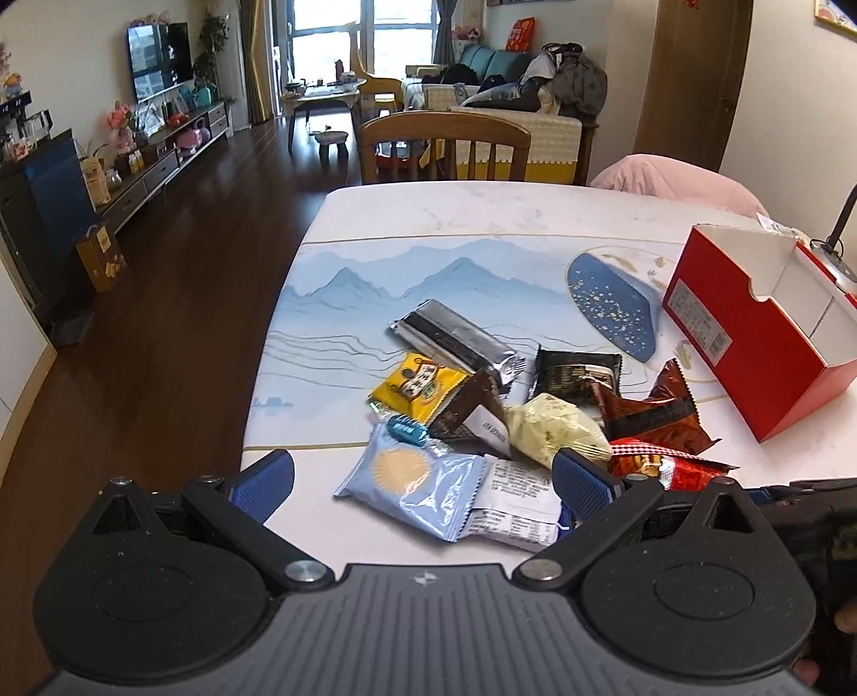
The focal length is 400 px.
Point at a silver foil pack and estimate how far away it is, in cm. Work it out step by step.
Pixel: (438, 332)
Edges: (409, 313), (513, 380)
Size in pixels = √((513 - 409)² + (380 - 313)²) = 124 px
True size ≈ 10.8 cm
Depth = focal length × true size / size in pixels = 400 × 10.8 / 124 = 34.8 cm
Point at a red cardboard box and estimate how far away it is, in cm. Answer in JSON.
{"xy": [766, 315], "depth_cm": 26.3}
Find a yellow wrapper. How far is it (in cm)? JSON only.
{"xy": [415, 390], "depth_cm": 29.4}
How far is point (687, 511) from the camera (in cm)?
7.7
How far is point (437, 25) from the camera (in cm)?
345.8
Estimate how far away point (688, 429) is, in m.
0.242
